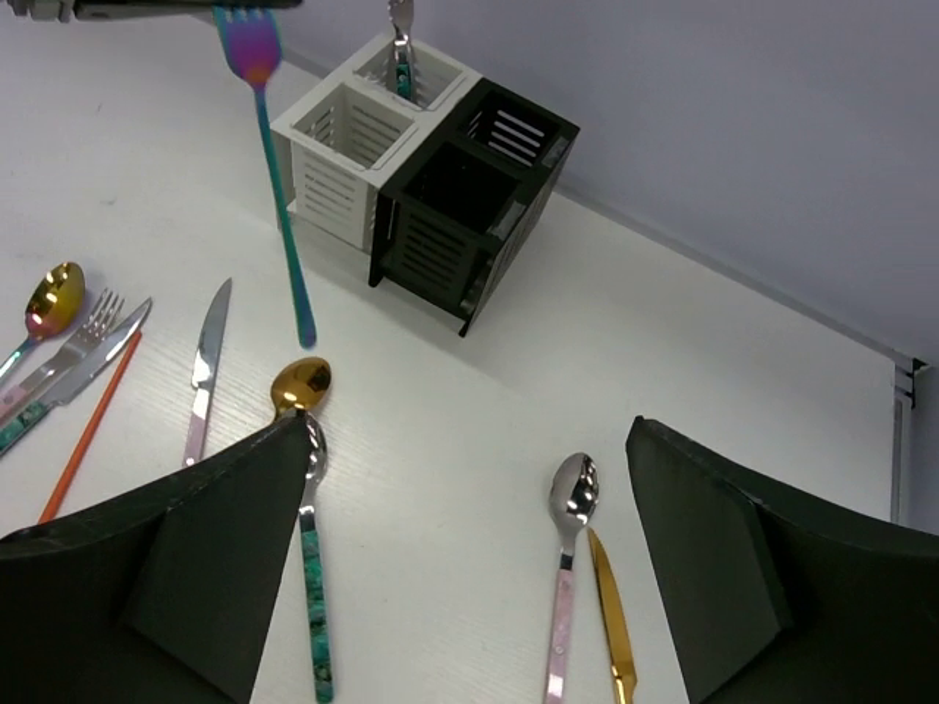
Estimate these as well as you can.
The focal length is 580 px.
1. Set the gripper width for the gold spoon near (301, 385): how wide is it (cm)? No need to be exact.
5
2. the teal-handled spoon near (245, 30) vs the gold knife near (618, 637), which is further away
gold knife
